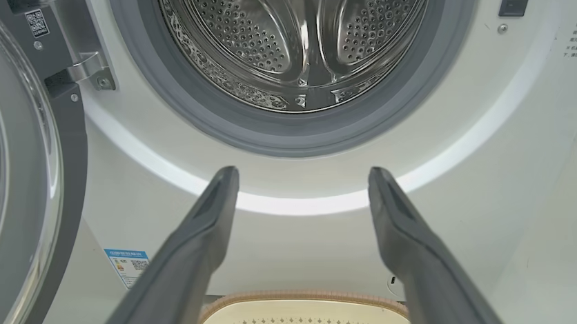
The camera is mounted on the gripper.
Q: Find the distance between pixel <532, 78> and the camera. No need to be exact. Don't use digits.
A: Two hundred eighty-eight millimetres
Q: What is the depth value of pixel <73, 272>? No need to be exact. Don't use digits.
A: Six hundred thirty-eight millimetres
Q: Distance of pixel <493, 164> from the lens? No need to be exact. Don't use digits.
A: Three hundred fifty millimetres
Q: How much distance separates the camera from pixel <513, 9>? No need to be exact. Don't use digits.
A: Two hundred sixty-eight millimetres
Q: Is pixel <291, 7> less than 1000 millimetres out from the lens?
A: Yes
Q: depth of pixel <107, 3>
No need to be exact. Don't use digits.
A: Two hundred ninety-five millimetres
